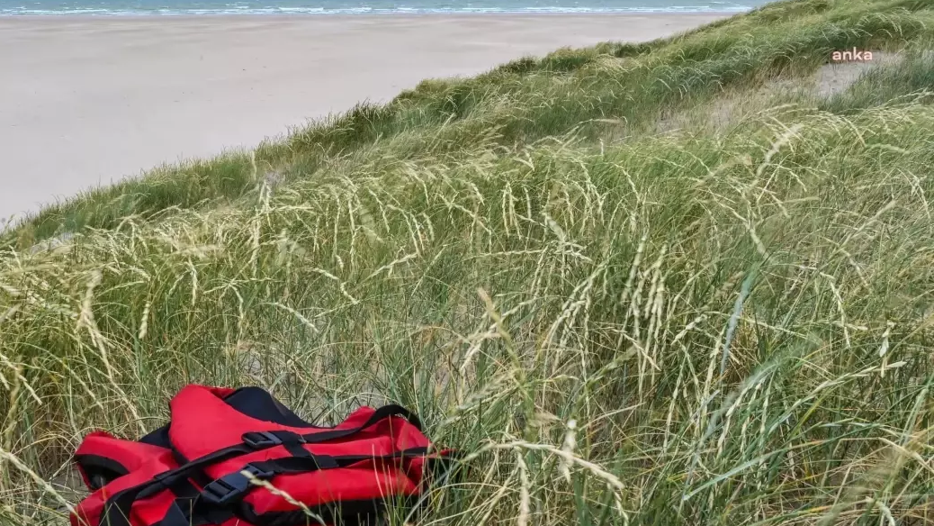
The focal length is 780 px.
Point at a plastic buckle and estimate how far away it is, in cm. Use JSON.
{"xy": [232, 485], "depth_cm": 99.4}
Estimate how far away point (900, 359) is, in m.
1.033
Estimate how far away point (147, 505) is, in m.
0.992
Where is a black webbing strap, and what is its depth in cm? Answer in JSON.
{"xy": [325, 434], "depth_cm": 112.6}
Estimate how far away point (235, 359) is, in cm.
144.3
